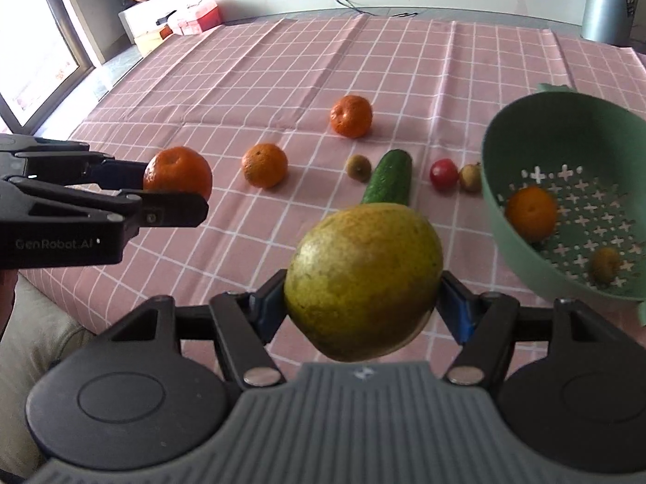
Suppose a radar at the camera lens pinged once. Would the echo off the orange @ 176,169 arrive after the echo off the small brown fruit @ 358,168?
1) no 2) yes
1
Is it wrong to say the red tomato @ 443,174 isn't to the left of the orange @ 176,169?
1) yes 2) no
2
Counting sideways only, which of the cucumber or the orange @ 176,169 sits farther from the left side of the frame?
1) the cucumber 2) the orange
1
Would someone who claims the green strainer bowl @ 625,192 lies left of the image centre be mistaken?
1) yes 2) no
1
